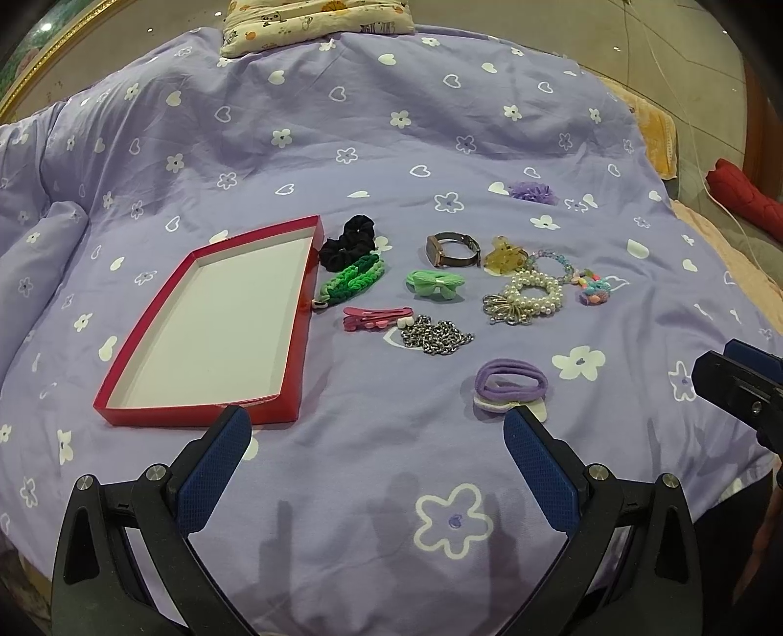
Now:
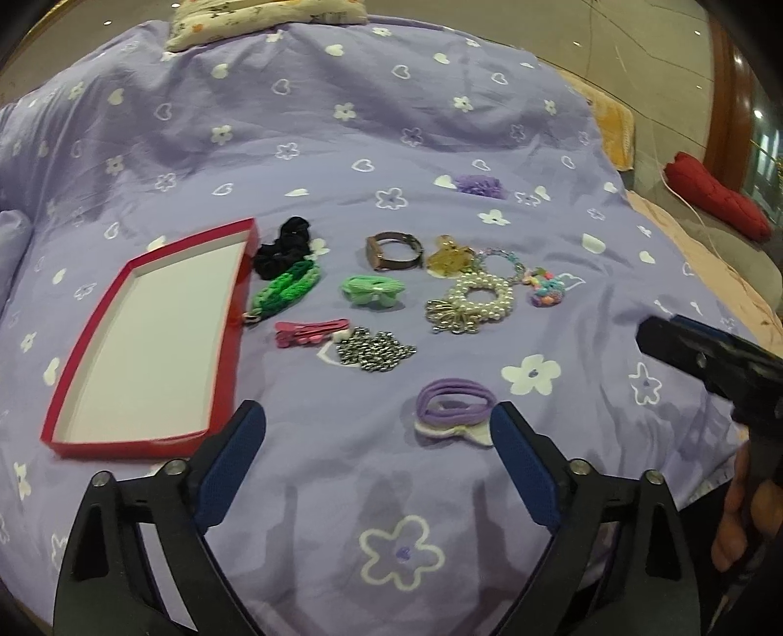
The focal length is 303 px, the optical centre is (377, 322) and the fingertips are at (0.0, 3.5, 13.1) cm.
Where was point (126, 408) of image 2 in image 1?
[188, 380]
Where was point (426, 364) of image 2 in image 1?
[484, 350]
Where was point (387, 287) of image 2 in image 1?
[448, 280]
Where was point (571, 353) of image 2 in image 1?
[616, 346]
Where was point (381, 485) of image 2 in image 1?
[441, 453]
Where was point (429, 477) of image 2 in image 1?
[485, 448]
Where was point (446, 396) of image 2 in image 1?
[502, 376]
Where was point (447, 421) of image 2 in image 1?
[503, 397]
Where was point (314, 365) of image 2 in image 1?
[380, 347]
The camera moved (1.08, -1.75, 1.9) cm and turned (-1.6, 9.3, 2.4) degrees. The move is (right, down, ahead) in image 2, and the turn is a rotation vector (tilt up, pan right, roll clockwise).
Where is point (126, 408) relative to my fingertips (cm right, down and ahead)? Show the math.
In image 1: (188, 380)
Lens distortion: too large to triangulate
Depth ~ 18.2 cm
Right of the camera ~ -21.3 cm
Down from the camera ~ 7.4 cm
From the fingertips = (right, down, depth) - fingertips = (-21.3, 7.4, 18.2) - (0.0, 3.5, 13.1) = (-21.3, 3.9, 5.1) cm
Between the fingers? no
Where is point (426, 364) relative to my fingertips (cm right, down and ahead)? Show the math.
In image 1: (484, 350)
Lens distortion: small
Without the rotation = (484, 350) rotated by (1.6, -9.3, -2.4) degrees = (432, 337)
Parallax in y = 337 - 364 = -27 px
Pixels from centre = 337 - 322 = 15 px
Depth = (focal length * move down - pixels from centre * move ahead) / parallax = (303 * (-1.75) - 15 * 1.9) / (-27) = (-530.25 - 28.5) / (-27) = -558.75 / (-27) = 20.7 cm
Right of the camera = (x - centre x) * depth / focal length = (426 - 377) * 20.7 / 303 = 3.3 cm
Down from the camera = (y - centre y) * depth / focal length = (364 - 322) * 20.7 / 303 = 2.9 cm
From the fingertips = (right, down, depth) - fingertips = (3.3, 2.9, 20.7) - (0.0, 3.5, 13.1) = (3.3, -0.6, 7.6) cm
Between the fingers? no
